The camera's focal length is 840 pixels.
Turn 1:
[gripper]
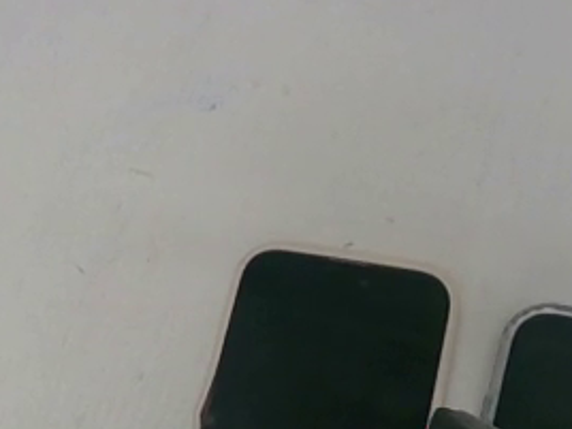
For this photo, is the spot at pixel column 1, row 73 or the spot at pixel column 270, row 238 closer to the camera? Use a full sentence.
Comparing how far the spot at pixel column 1, row 73 and the spot at pixel column 270, row 238 are from the camera, the nearer is the spot at pixel column 270, row 238.

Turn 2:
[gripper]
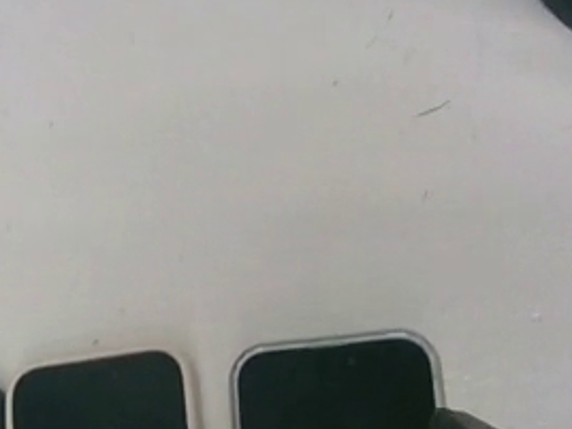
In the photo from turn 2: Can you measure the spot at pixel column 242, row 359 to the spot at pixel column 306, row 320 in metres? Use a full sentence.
Going straight from the spot at pixel column 242, row 359 to the spot at pixel column 306, row 320 covers 0.029 m.

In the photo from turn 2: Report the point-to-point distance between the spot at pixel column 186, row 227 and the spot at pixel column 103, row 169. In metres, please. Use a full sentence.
A string stretched from the spot at pixel column 186, row 227 to the spot at pixel column 103, row 169 would measure 0.047 m.

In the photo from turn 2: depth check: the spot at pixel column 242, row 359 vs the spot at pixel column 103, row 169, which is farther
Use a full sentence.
Comparing how far the spot at pixel column 242, row 359 and the spot at pixel column 103, row 169 are from the camera, the farther is the spot at pixel column 103, row 169.

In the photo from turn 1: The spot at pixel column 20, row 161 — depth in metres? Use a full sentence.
The spot at pixel column 20, row 161 appears at a camera distance of 0.329 m.

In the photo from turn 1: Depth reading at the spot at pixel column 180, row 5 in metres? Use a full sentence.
By my estimate, the spot at pixel column 180, row 5 is 0.347 m from the camera.

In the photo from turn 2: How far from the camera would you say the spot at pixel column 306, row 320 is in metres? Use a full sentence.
The spot at pixel column 306, row 320 sits 0.315 m from the camera.

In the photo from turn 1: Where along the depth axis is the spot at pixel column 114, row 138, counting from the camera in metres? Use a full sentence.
The spot at pixel column 114, row 138 lies at roughly 0.326 m from the camera.

